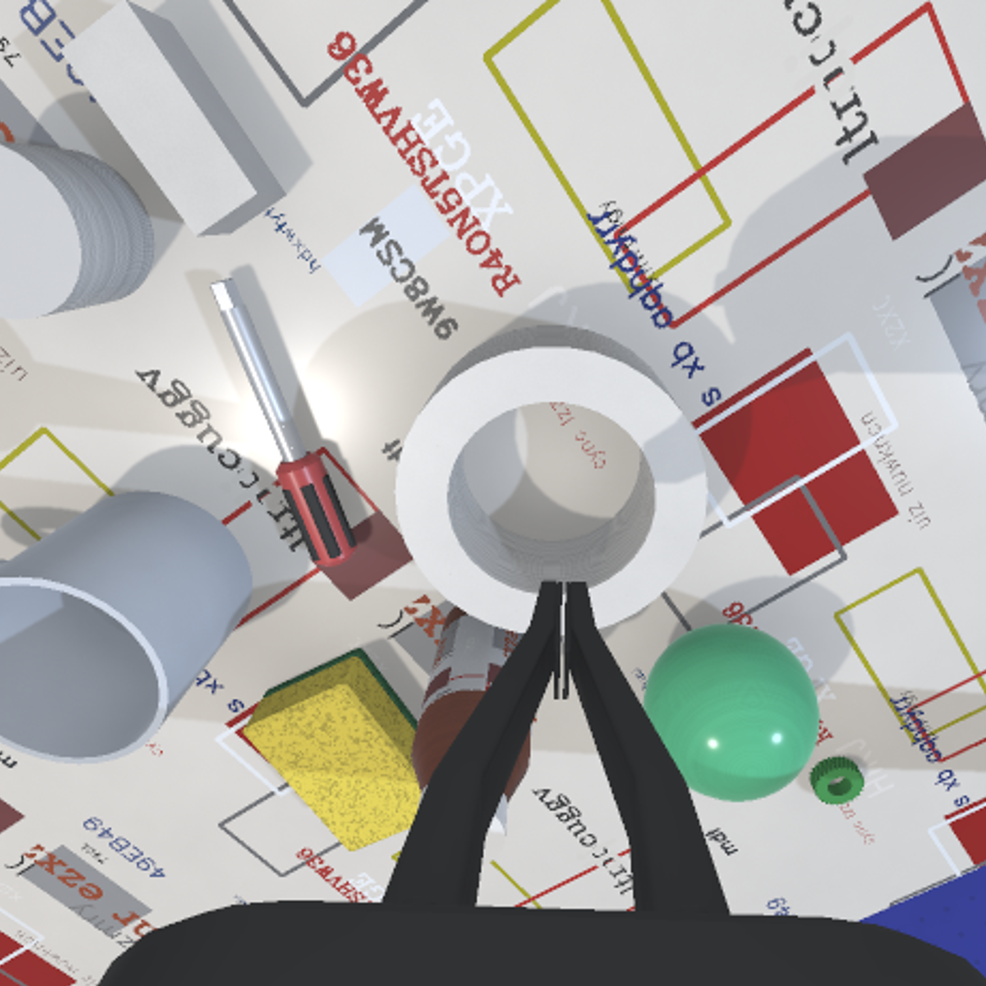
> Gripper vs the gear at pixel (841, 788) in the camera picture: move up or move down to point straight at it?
down
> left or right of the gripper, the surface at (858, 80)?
right
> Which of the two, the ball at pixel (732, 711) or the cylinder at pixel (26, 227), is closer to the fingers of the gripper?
ball
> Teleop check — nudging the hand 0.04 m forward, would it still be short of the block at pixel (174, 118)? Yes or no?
Yes.
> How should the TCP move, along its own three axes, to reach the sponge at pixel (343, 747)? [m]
left: 0.102, down: 0.125 and forward: 0.079
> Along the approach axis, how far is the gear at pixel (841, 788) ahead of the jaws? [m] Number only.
0.113
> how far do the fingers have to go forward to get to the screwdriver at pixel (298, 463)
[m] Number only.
0.093
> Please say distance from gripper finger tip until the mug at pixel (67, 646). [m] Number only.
0.238
